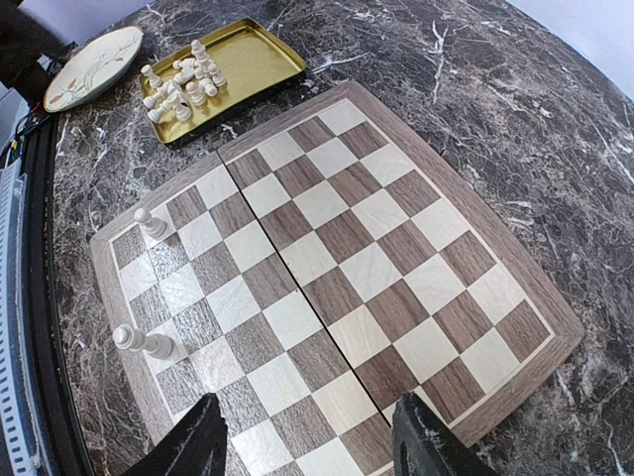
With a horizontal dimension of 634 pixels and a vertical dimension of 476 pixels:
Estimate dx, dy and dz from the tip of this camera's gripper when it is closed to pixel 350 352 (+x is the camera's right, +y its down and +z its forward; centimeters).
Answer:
(2.5, 1.6, 10.1)

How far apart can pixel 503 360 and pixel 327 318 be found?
0.378 ft

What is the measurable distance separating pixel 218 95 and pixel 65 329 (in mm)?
289

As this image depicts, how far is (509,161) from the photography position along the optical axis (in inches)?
10.28

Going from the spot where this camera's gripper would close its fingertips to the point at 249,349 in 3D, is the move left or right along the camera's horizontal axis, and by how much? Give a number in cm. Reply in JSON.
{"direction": "left", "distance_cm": 3.7}

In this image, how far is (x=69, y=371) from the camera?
0.239m

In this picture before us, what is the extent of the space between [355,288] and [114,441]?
0.747 ft

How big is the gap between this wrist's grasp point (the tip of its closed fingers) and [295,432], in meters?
0.106

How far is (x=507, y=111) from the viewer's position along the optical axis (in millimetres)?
284

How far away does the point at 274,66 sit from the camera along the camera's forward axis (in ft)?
1.157

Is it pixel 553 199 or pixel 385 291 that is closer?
pixel 385 291

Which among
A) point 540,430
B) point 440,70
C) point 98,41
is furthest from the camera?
point 98,41

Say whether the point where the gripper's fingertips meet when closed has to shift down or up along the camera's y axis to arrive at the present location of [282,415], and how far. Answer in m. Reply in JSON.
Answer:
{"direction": "down", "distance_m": 0.053}

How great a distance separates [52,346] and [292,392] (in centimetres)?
24.8

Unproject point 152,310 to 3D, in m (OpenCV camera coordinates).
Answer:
(-0.113, 0.052, 0.226)

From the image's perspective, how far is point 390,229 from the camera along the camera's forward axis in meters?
0.224

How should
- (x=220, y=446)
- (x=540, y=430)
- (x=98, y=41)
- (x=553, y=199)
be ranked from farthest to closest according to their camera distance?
(x=98, y=41) > (x=553, y=199) > (x=540, y=430) > (x=220, y=446)

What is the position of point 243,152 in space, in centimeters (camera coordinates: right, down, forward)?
(-5.4, -7.2, 27.2)

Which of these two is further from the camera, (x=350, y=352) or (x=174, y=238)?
(x=174, y=238)

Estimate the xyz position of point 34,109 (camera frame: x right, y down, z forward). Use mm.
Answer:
(-483, -228, 434)

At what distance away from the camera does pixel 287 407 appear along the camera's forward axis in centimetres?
18.6

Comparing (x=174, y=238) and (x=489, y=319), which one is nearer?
(x=489, y=319)

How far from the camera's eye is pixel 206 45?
1.302 feet

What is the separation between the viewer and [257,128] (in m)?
0.282

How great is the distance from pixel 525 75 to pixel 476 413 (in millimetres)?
353

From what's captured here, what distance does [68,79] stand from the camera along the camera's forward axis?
438mm

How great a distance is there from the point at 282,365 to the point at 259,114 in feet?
0.793
